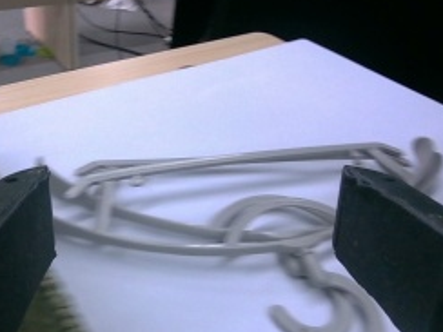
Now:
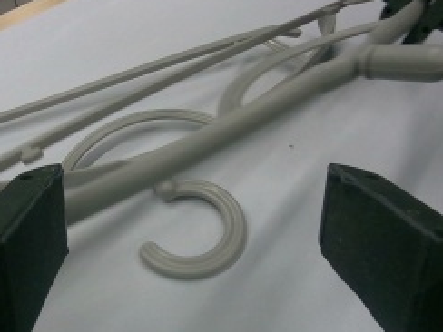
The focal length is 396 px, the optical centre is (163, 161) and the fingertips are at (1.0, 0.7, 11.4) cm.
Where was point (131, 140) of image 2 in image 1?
[268, 217]
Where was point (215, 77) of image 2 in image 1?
[335, 180]
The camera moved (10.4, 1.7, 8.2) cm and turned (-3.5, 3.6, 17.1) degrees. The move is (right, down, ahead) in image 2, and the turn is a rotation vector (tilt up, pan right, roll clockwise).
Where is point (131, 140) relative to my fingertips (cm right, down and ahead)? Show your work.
In image 1: (268, 217)
Lens distortion: small
With the camera's turn undone = (268, 217) rotated by (3.5, -3.6, -17.1) degrees = (250, 163)
Shift in x = 250 - 131 = 119 px
Pixels from centre = 250 - 163 = 87 px
Depth = (focal length * move right - pixels from centre * move ahead) / shift = (396 * 10.4 - 87 * 8.2) / 119 = (4118.4 - 713.4) / 119 = 3405 / 119 = 28.6 cm
Right of the camera = (x - centre x) * depth / focal length = (131 - 163) * 28.6 / 396 = -2.3 cm
Down from the camera = (y - centre y) * depth / focal length = (140 - 161) * 28.6 / 396 = -1.5 cm
Offset = (right, down, depth) - fingertips = (-2.3, -1.5, 28.6) - (1.0, 0.7, 11.4) = (-3.3, -2.2, 17.2) cm
Would the fingertips close on that exact spot? no
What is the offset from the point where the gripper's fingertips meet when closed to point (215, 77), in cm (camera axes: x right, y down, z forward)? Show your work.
In image 1: (335, 180)
Lens distortion: small
With the camera's turn undone = (335, 180) rotated by (3.5, -3.6, -17.1) degrees = (301, 109)
Shift in x = 301 - 215 = 86 px
Pixels from centre = 301 - 163 = 138 px
Depth = (focal length * move right - pixels from centre * move ahead) / shift = (396 * 10.4 - 138 * 8.2) / 86 = (4118.4 - 1131.6) / 86 = 2986.8 / 86 = 34.7 cm
Right of the camera = (x - centre x) * depth / focal length = (215 - 163) * 34.7 / 396 = 4.6 cm
Down from the camera = (y - centre y) * depth / focal length = (77 - 161) * 34.7 / 396 = -7.4 cm
Offset = (right, down, depth) - fingertips = (4.6, -7.4, 34.7) - (1.0, 0.7, 11.4) = (3.6, -8.1, 23.3) cm
Would the fingertips close on that exact spot? no
